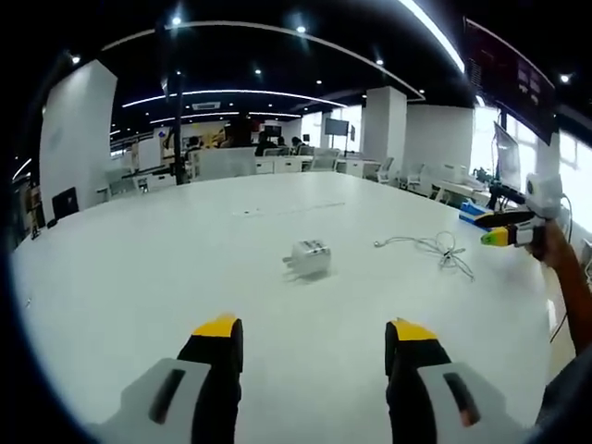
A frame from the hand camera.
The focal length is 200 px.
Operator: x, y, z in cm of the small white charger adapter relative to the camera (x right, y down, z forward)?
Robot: (0.0, 3.4, 22.2)
